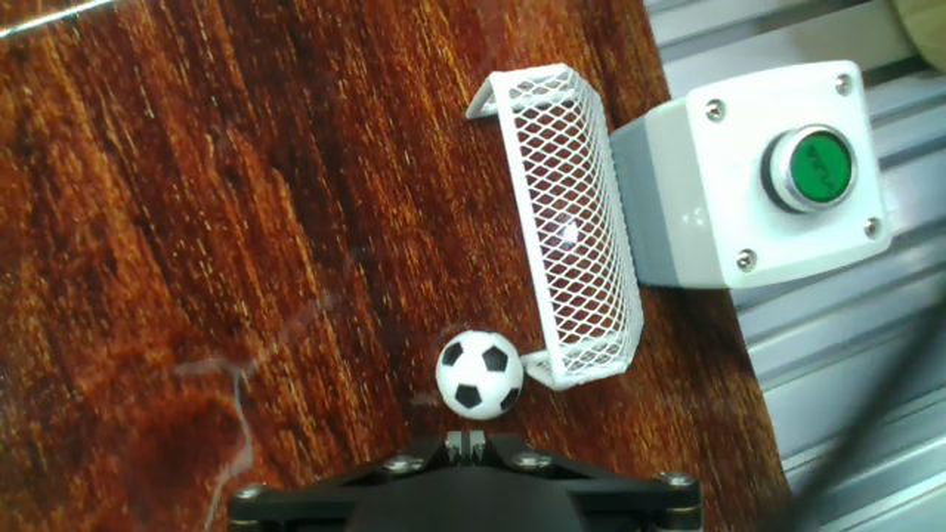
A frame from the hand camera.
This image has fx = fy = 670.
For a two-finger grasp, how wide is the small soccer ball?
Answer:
Just about 34 mm.
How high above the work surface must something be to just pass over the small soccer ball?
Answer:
Its top is 35 mm up.
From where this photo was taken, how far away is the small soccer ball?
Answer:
The depth is 255 mm.
